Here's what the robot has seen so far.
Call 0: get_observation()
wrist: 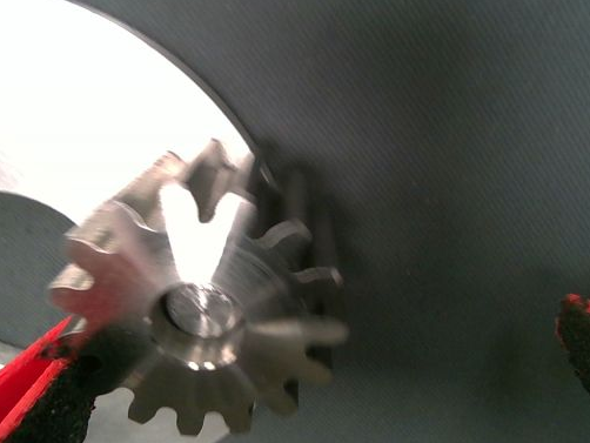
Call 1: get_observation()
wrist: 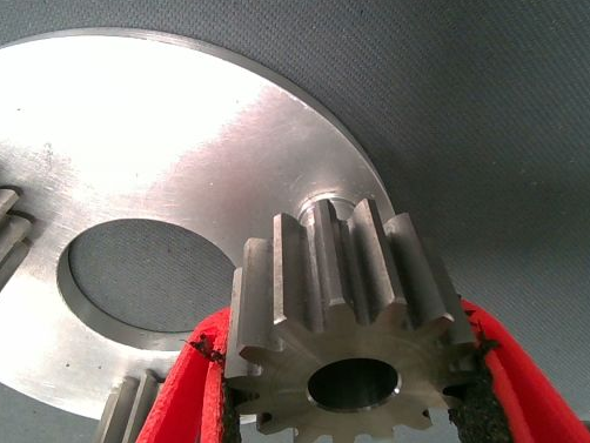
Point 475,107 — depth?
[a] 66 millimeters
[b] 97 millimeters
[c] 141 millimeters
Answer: b
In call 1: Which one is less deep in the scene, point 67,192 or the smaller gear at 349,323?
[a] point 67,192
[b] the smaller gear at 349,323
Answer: b
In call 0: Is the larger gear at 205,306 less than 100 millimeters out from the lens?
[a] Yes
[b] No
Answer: a
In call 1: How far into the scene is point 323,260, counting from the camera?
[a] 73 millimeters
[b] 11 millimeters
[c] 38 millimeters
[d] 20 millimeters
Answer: a
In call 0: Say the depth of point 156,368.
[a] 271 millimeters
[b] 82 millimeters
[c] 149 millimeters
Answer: b
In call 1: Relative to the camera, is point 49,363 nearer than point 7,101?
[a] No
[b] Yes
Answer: a
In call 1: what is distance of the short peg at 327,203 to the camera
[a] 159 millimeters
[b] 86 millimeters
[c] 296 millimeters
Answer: b
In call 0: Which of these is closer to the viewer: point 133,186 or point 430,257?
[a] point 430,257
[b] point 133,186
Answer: b
